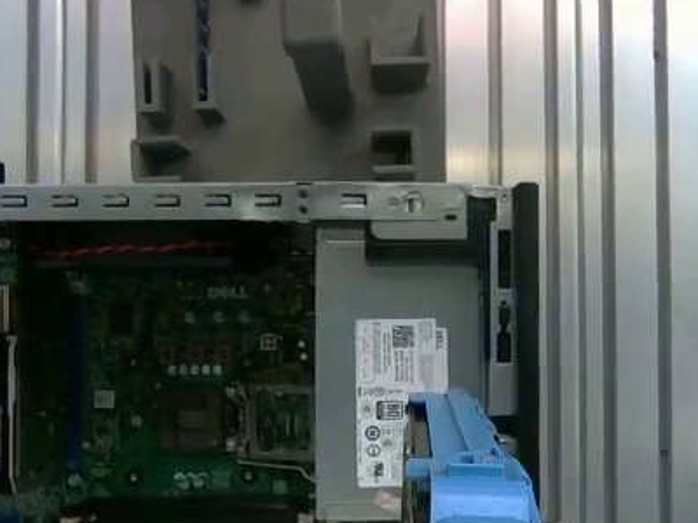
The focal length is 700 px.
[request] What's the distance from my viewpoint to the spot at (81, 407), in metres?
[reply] 0.466 metres.
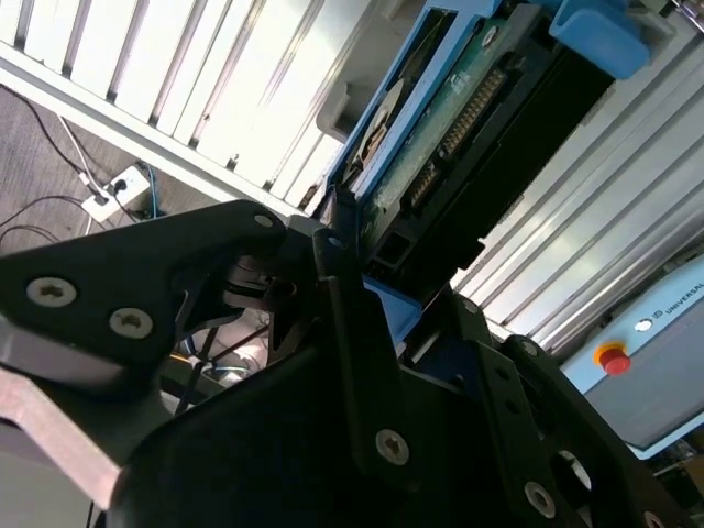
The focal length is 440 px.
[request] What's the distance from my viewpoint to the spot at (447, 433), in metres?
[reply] 0.081 metres.
